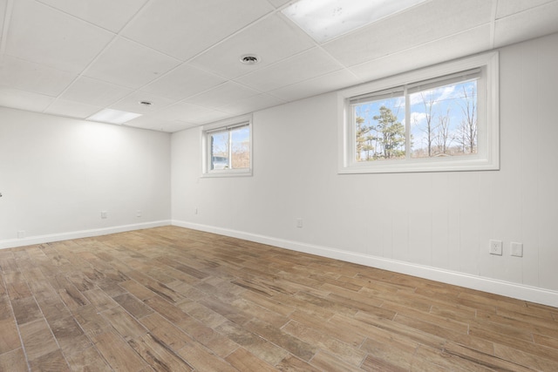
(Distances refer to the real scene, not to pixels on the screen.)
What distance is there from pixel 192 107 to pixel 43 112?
265 centimetres

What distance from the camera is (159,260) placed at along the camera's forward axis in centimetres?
333

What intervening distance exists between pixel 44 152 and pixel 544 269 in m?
6.96

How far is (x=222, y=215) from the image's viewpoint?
498 centimetres

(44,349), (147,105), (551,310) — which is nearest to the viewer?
(44,349)

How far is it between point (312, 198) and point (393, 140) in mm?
1347

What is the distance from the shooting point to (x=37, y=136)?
14.0 ft

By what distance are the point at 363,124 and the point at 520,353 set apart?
2644 mm

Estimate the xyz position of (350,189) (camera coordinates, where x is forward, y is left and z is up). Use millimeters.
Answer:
(3314, -970, -47)

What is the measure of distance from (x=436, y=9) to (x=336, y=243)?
105 inches

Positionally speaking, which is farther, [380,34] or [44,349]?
[380,34]

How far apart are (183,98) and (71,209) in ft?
10.4

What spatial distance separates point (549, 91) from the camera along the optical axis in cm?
215

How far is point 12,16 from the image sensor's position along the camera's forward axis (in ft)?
6.13

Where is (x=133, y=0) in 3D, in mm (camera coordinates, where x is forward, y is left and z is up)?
(1724, 1018, 1302)

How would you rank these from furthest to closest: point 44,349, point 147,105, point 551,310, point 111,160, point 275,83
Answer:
1. point 111,160
2. point 147,105
3. point 275,83
4. point 551,310
5. point 44,349

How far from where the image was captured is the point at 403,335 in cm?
170

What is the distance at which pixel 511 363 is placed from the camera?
144 cm

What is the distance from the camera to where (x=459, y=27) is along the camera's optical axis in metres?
2.04

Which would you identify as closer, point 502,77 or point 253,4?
point 253,4

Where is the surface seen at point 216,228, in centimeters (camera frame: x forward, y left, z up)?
(505, 128, -88)

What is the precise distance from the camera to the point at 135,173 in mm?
5543

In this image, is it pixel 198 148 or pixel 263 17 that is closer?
pixel 263 17
